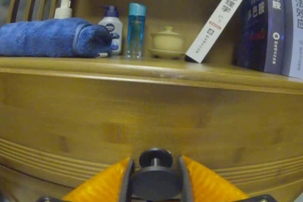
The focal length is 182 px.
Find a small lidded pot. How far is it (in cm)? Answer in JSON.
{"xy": [168, 41], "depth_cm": 38.3}
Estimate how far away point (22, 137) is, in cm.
15.0
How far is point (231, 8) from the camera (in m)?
0.29
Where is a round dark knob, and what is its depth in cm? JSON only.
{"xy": [155, 178], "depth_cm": 10.9}
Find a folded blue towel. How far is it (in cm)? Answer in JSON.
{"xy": [50, 38], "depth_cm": 19.3}
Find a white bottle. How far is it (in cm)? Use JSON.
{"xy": [112, 25], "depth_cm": 40.8}
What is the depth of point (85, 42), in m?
0.21
